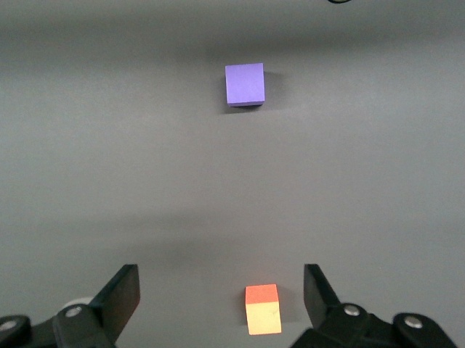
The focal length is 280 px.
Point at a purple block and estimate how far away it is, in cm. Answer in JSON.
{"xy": [244, 77], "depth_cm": 45.6}
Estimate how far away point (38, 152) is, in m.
0.543
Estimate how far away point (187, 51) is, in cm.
50.4
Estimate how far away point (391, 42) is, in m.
0.487
